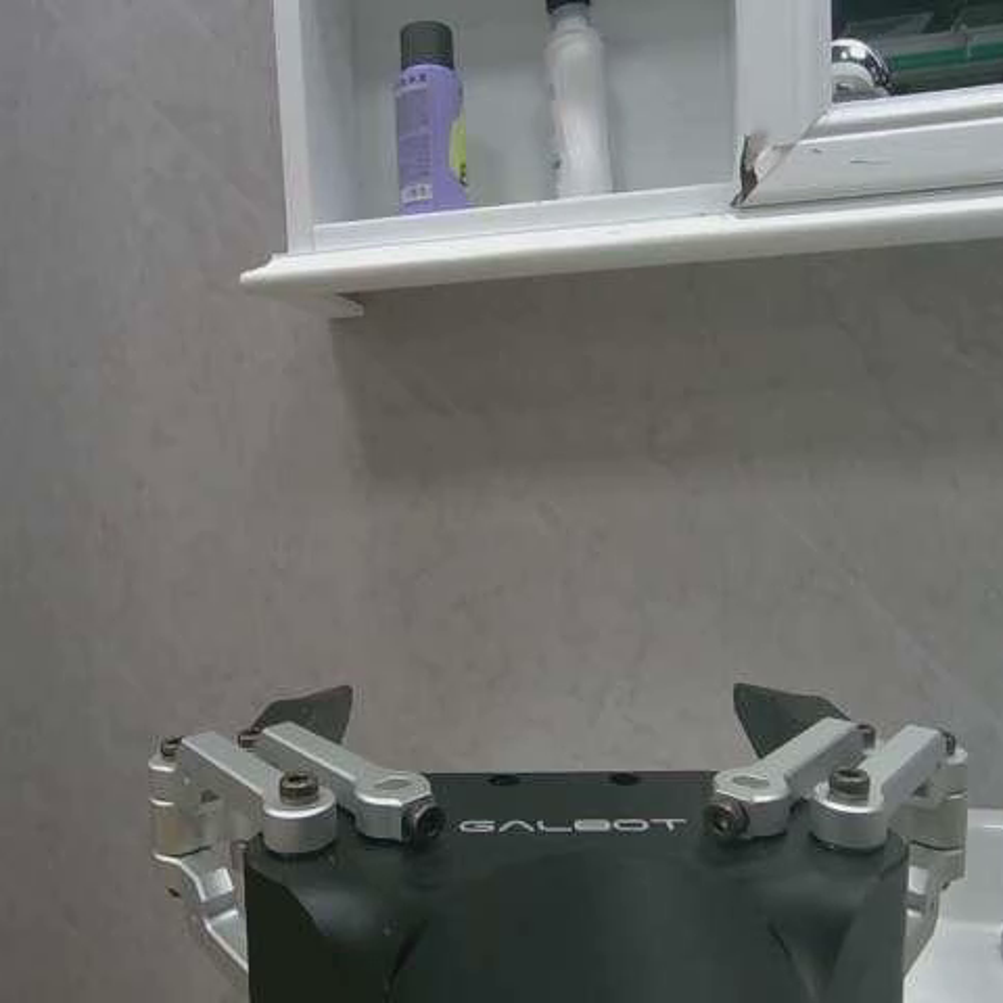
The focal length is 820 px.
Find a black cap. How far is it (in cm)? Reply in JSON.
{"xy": [427, 40], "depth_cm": 49.1}
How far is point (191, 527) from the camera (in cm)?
64.4
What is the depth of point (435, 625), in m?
0.614
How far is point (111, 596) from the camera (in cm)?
66.3
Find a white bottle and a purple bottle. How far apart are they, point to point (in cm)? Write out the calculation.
White bottle: pixel (575, 53), depth ≈ 51.0 cm
Purple bottle: pixel (431, 130), depth ≈ 49.1 cm
Difference in the image plane ≈ 10.6 cm
Depth difference = 51.0 − 49.1 = 1.9 cm
Total distance = √(difference in the image plane² + depth difference²) = √(10.6² + 1.9²) = 10.8 cm
